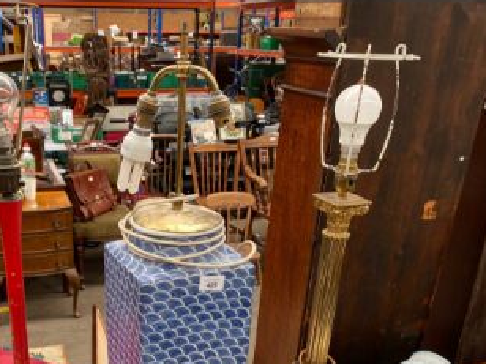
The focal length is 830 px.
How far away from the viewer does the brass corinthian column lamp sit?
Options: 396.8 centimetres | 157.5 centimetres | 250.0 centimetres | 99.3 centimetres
99.3 centimetres

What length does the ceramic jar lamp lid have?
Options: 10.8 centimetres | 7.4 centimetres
10.8 centimetres

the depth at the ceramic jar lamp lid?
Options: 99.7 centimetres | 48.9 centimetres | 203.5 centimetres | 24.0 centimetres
99.7 centimetres

